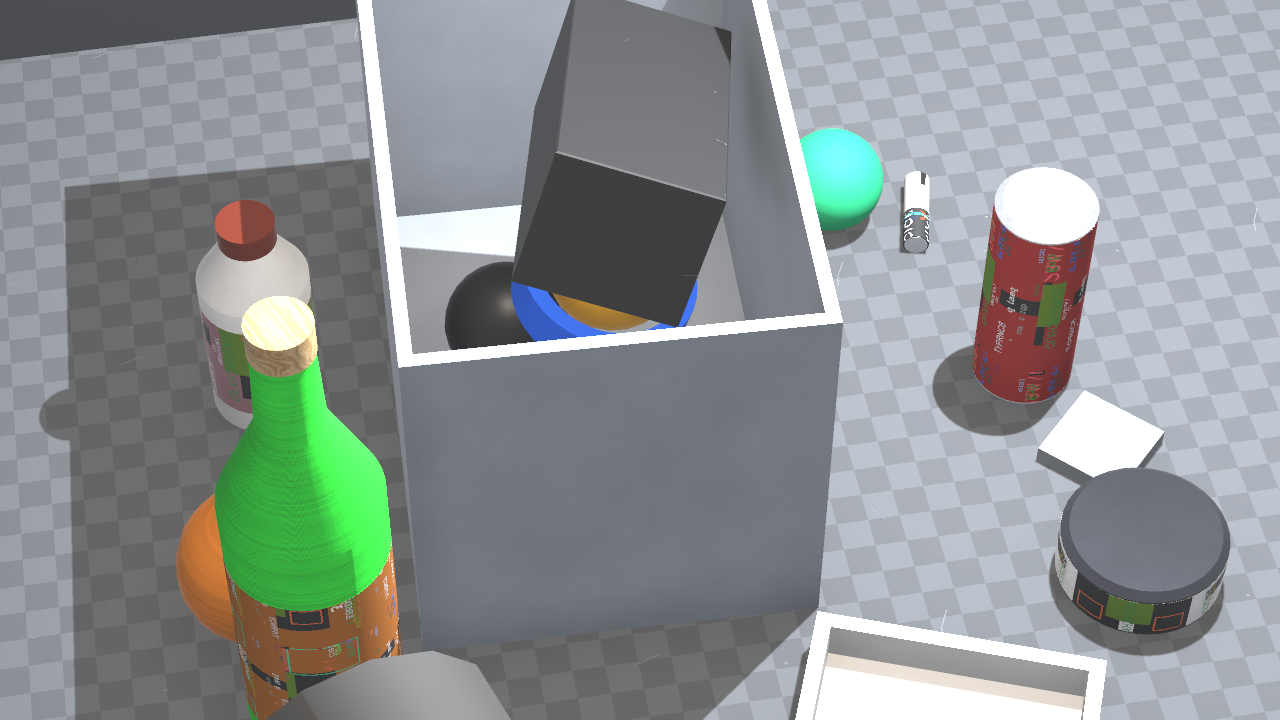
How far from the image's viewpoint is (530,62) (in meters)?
1.61

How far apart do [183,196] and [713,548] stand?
417 mm

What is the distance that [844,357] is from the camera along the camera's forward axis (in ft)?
5.35

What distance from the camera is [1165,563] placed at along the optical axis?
4.922ft

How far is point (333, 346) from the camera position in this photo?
5.363 feet

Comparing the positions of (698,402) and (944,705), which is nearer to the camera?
(698,402)

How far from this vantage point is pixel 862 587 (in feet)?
5.03

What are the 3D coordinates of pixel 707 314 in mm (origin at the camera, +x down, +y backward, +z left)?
(-25, -1647, -37)

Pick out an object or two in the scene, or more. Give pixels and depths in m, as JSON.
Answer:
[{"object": "ball", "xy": [842, 177], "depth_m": 1.649}, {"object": "tile", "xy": [1098, 440], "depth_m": 1.583}]

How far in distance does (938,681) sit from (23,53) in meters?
0.78

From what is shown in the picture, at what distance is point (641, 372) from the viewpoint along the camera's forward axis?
53.69 inches

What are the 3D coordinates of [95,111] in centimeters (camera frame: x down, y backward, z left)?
(-14.4, -174.9, 31.5)

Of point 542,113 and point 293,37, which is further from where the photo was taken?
point 293,37

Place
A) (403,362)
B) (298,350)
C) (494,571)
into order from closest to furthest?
(298,350)
(403,362)
(494,571)

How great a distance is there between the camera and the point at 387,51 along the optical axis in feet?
5.23

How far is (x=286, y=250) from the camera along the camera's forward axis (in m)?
1.53

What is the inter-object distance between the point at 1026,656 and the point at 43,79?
0.68 m

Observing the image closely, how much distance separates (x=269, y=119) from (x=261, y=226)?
24.6 cm
